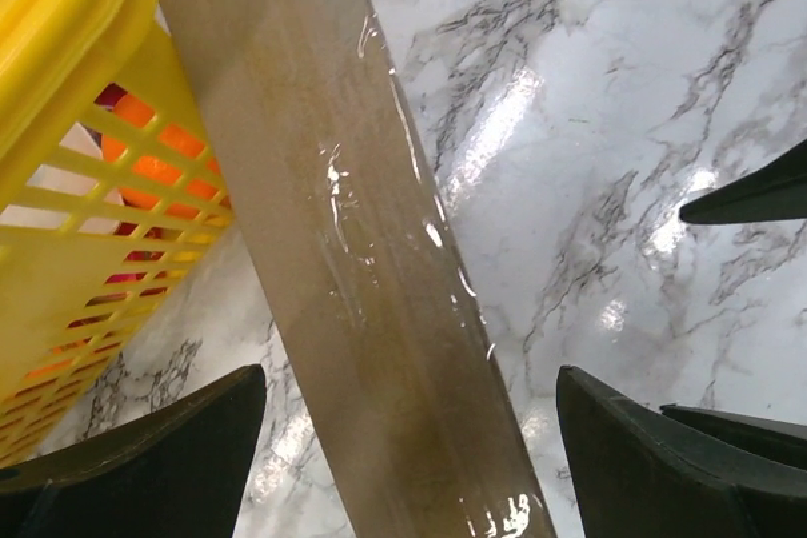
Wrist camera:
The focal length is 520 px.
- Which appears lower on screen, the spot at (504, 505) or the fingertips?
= the spot at (504, 505)
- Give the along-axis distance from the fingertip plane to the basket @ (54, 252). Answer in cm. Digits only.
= 5.4
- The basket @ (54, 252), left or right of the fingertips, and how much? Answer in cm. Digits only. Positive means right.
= -12.8
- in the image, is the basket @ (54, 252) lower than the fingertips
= no
